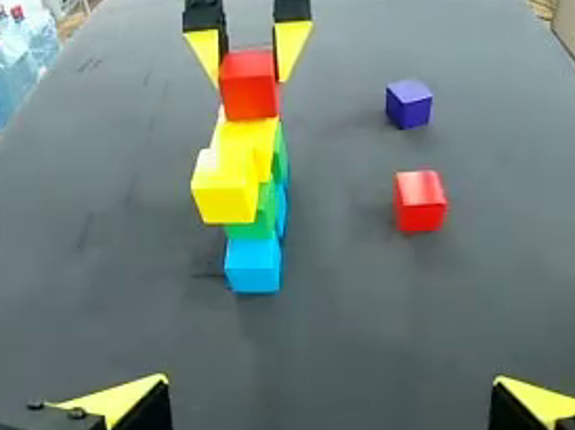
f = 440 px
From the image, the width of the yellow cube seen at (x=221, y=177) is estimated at 3.5 cm.
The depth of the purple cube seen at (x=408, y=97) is 36.0 cm.
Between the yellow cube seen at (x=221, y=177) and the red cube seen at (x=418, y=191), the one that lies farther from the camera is the red cube.
